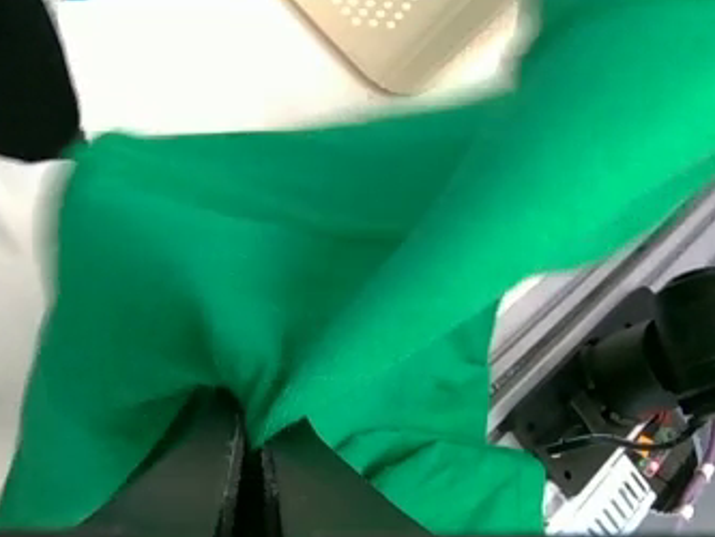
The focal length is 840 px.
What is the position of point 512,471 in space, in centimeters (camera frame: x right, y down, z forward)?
(9.5, 12.6, 53.1)

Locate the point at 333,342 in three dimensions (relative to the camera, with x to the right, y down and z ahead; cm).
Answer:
(-0.4, 1.1, 12.4)

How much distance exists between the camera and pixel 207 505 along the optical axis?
0.277 ft

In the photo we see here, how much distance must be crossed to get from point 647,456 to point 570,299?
0.13m

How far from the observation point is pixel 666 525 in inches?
24.27

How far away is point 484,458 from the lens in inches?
20.57

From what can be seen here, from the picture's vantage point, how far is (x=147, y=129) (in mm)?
523

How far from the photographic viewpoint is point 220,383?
0.417 feet

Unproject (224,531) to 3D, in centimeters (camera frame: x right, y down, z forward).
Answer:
(-1.3, 2.5, 7.8)

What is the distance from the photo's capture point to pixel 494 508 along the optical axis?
0.51m

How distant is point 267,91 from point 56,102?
254 millimetres

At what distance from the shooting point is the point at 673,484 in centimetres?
63.4

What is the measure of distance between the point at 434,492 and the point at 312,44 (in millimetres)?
336

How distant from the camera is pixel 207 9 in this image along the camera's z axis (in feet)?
1.93

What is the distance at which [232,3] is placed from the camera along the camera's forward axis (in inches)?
23.79
